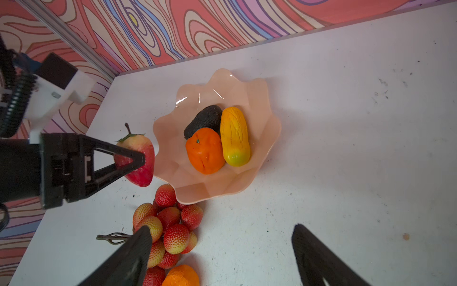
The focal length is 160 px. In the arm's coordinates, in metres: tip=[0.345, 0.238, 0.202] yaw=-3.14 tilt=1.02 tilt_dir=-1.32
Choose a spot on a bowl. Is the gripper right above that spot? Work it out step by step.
Bowl: pixel (262, 99)
Spot straight below the gripper: (265, 234)
Error right in the image ≈ 0.030 m
Error up in the image ≈ 0.202 m
Image right, in the arm's axes = (cos(yaw), sin(yaw)) = (cos(-3.14), sin(-3.14)) = (-1.000, -0.002)
Image up, in the arm's axes = (-sin(yaw), cos(yaw)) = (0.002, -1.000)
Move = error right × image right + error up × image up = 0.030 × (-1.000, -0.002) + 0.202 × (0.002, -1.000) = (-0.030, -0.202) m
Goal = tip + move = (0.345, 0.238) + (-0.030, -0.202) = (0.315, 0.036) m
Length of the move = √((-0.030)² + (-0.202)²) = 0.204 m
Lined up (within 0.02 m)? 0.204 ≥ 0.02, so no
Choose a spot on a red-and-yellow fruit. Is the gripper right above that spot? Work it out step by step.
Red-and-yellow fruit: pixel (142, 176)
Spot straight below the gripper: (265, 234)
Error right in the image ≈ -0.159 m
Error up in the image ≈ 0.073 m
Image right, in the arm's axes = (cos(yaw), sin(yaw)) = (cos(-3.14), sin(-3.14)) = (-1.000, -0.002)
Image up, in the arm's axes = (-sin(yaw), cos(yaw)) = (0.002, -1.000)
Move = error right × image right + error up × image up = -0.159 × (-1.000, -0.002) + 0.073 × (0.002, -1.000) = (0.159, -0.073) m
Goal = tip + move = (0.345, 0.238) + (0.159, -0.073) = (0.504, 0.165) m
Length of the move = √(0.159² + (-0.073)²) = 0.175 m
Lined up (within 0.02 m)? 0.175 ≥ 0.02, so no
